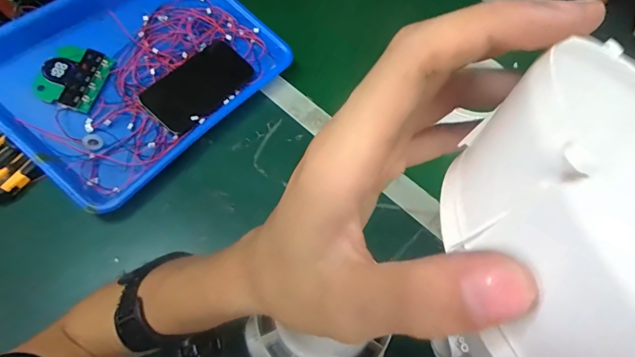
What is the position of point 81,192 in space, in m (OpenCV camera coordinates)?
(-0.268, 0.016, 0.435)

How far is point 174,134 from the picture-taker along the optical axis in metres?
0.48

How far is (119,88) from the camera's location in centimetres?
47.7

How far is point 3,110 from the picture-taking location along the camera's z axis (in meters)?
0.45

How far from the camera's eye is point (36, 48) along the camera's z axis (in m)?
0.47

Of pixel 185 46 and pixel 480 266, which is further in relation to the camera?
pixel 185 46

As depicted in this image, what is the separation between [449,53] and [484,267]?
0.06 m

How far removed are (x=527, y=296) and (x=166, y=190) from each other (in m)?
0.44

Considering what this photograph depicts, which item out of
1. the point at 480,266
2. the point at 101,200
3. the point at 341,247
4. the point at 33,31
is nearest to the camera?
the point at 480,266

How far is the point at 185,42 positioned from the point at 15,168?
25.7cm

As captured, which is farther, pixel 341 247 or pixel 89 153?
pixel 89 153

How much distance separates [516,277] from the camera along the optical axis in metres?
0.08

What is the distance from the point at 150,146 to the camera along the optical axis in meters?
0.46

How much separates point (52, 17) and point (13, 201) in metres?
0.23

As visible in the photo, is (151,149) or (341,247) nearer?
(341,247)

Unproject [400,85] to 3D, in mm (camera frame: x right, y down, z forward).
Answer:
(25, -27, 108)

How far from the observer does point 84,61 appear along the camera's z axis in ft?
1.55

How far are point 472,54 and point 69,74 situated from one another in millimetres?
504

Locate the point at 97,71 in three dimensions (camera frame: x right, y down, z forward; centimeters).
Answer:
(-27.3, -13.4, 47.3)

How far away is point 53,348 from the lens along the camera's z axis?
0.27 m

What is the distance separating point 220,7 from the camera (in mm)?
558

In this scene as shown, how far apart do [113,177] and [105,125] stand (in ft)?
0.22

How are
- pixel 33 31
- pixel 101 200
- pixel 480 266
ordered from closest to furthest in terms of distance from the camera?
pixel 480 266 < pixel 101 200 < pixel 33 31
